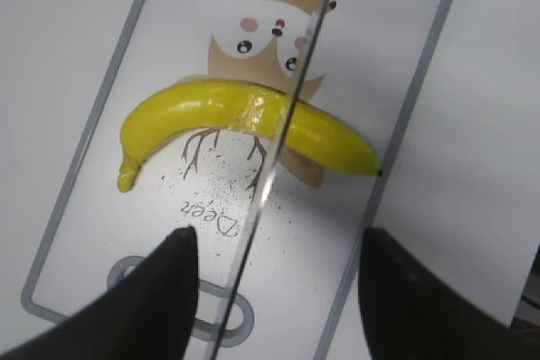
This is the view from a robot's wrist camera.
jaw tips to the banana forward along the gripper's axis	19 cm
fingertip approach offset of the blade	20 cm
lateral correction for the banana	Left
